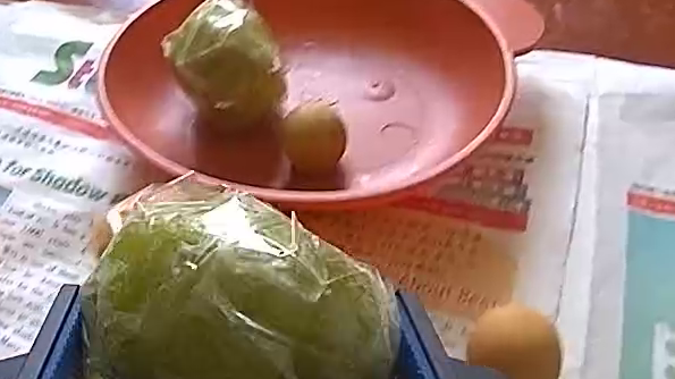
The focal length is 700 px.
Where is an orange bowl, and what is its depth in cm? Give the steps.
Location: (412, 64)
Edge pixels: (98, 83), (514, 83)
Span in the image = 514 - 98 = 416 px
Actual span: about 15.3 cm
Depth = focal length * actual span / span in the image = 700 * 15.3 / 416 = 25.7 cm
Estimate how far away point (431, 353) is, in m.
0.09
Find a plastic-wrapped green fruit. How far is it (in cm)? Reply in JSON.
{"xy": [242, 339], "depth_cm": 8.8}
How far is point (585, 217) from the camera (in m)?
0.21
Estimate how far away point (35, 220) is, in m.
0.25
